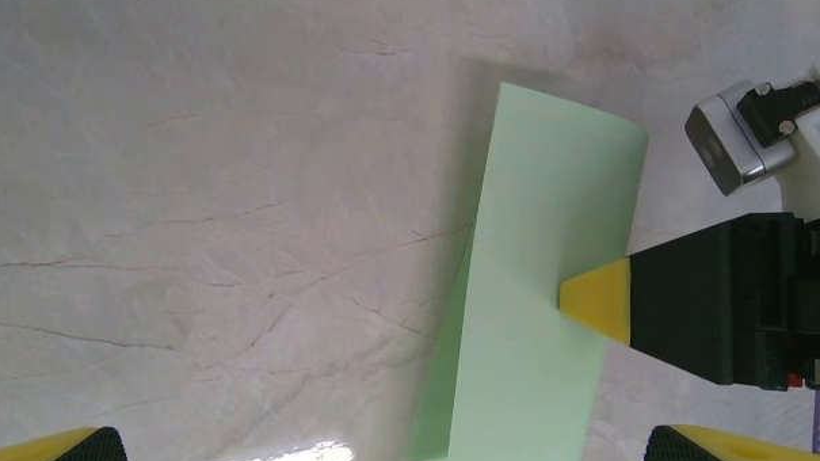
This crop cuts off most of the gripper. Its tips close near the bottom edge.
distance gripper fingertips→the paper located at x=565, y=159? roughly 8 inches
